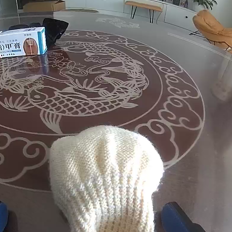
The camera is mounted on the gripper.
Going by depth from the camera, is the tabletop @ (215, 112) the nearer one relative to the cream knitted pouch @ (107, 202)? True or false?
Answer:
False
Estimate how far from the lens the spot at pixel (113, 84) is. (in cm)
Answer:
That's 21.8 centimetres.
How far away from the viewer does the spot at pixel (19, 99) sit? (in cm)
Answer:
18.1 centimetres.
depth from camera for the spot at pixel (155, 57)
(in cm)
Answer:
It's about 29.8 centimetres away.
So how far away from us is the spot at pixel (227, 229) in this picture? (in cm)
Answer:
Estimated at 10.9 centimetres.
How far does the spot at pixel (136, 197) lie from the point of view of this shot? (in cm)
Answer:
Roughly 8.3 centimetres.
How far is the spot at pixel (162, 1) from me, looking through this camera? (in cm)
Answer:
Somewhere near 224.5 centimetres.
